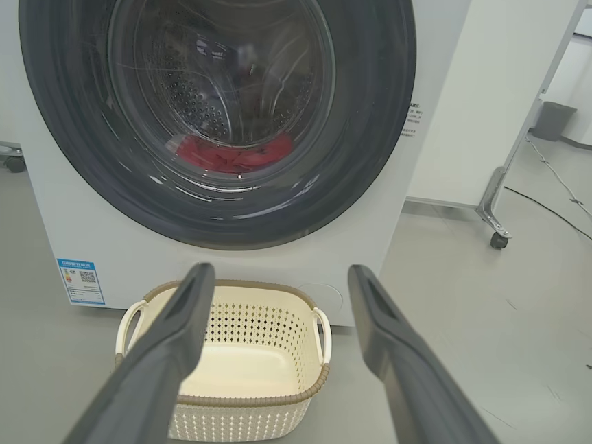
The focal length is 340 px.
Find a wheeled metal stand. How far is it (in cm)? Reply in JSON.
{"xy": [496, 238], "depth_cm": 115.1}
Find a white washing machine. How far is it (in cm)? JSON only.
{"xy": [402, 175], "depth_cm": 51.4}
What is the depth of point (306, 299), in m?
0.585
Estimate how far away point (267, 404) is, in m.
0.410
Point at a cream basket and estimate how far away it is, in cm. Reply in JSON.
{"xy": [253, 418], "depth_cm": 43.8}
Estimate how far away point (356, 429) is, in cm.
55.6
